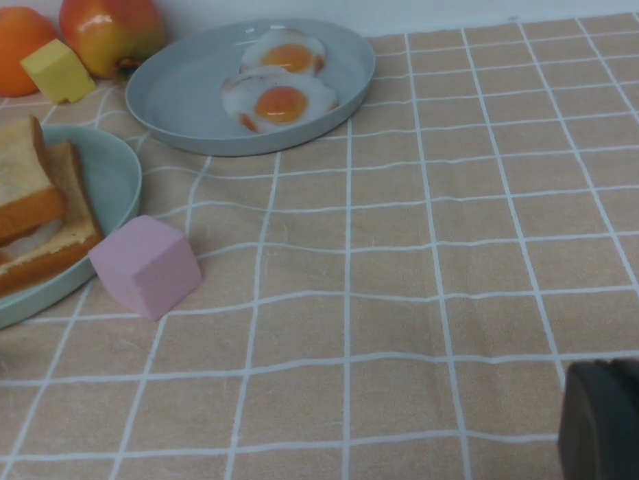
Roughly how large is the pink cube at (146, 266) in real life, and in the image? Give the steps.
Real size ≈ 5.5 cm
Endpoints: (111, 295), (185, 236)
Size in the image = √((185 - 111)² + (295 - 236)²) = 95 px
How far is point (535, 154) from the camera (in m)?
0.425
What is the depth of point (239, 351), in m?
0.318
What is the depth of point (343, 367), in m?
0.306
